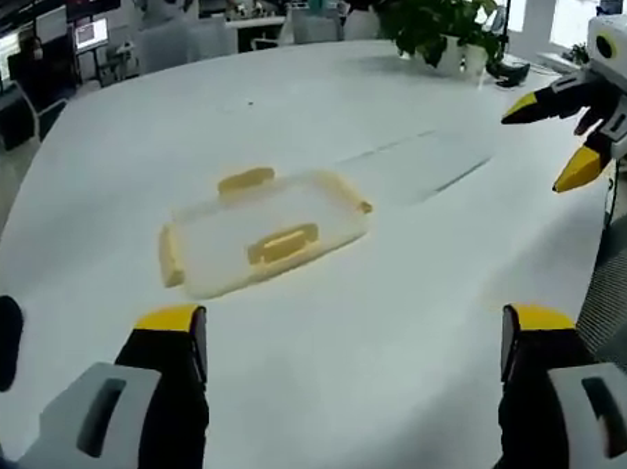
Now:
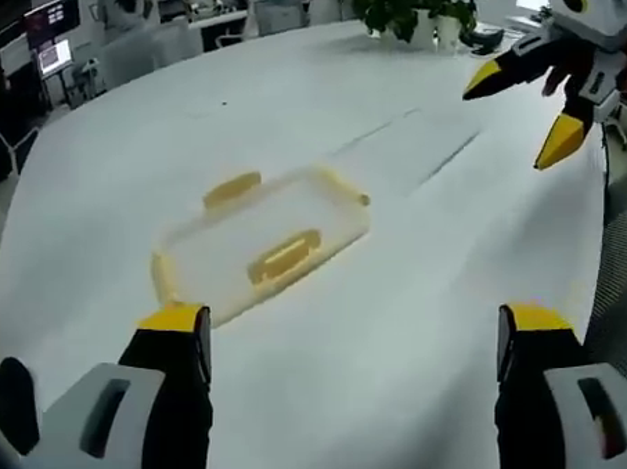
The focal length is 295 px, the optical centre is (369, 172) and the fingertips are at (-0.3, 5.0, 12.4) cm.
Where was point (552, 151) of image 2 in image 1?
[569, 176]
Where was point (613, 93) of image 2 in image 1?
out of view
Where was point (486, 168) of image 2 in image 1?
[491, 192]
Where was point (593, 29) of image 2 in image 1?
[619, 75]
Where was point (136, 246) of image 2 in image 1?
[146, 220]
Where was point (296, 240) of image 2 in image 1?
[296, 230]
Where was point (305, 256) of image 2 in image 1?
[303, 246]
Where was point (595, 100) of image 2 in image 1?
[614, 137]
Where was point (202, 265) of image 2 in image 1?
[207, 243]
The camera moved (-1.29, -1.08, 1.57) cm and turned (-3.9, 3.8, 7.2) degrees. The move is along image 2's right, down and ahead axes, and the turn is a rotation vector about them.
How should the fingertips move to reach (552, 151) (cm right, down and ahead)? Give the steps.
Same point in image 1: (569, 176)
Lens distortion: too large to triangulate
Estimated depth ~ 18.9 cm
Right of the camera ~ 13.8 cm
Down from the camera ~ -1.6 cm
From the fingertips = (right, down, depth) - fingertips = (13.8, -1.6, 18.9) - (-0.3, 5.0, 12.4) = (14.1, -6.6, 6.5) cm
Would closing now pinch that exact spot? no
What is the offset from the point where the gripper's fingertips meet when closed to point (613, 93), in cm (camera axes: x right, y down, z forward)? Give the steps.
Same point in image 1: out of view, so can't triangulate
Estimated depth ~ 17.1 cm
Right of the camera ~ 20.0 cm
Down from the camera ~ -6.5 cm
From the fingertips = (right, down, depth) - fingertips = (20.0, -6.5, 17.1) - (-0.3, 5.0, 12.4) = (20.3, -11.5, 4.7) cm
Would closing now pinch that exact spot? no
